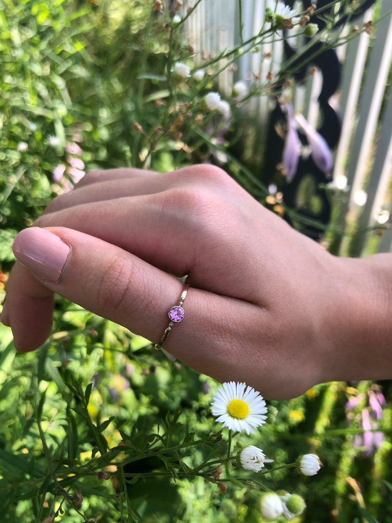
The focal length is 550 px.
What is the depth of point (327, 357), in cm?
17.3
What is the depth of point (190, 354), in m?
0.156
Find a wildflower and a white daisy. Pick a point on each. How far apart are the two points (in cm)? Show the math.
Wildflower: pixel (291, 145), depth ≈ 30.1 cm
White daisy: pixel (239, 407), depth ≈ 14.1 cm
Difference across the image ≈ 10.9 cm
Depth difference = 30.1 − 14.1 = 16.0 cm
Straight-line distance = √(difference across the image² + depth difference²) = √(10.9² + 16.0²) = 19.4 cm
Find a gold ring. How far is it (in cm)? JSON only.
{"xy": [174, 317], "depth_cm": 15.0}
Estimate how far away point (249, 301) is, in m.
0.160
